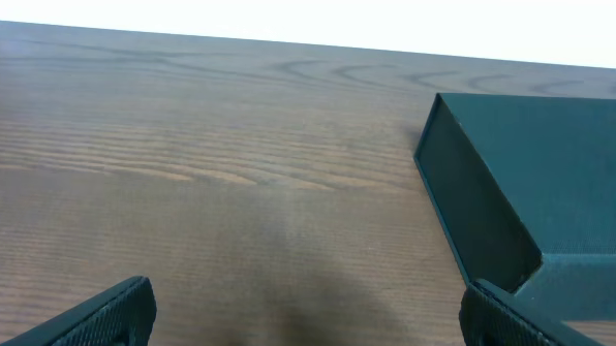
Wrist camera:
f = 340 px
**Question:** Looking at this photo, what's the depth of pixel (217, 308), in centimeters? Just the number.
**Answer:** 23.2

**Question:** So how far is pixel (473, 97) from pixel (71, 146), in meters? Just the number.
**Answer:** 0.402

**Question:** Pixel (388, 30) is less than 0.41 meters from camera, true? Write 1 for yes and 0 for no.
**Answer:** 0

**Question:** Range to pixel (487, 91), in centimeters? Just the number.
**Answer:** 50.2

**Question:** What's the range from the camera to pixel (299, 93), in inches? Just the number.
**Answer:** 17.8

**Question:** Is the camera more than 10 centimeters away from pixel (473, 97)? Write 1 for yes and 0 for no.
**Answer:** 1

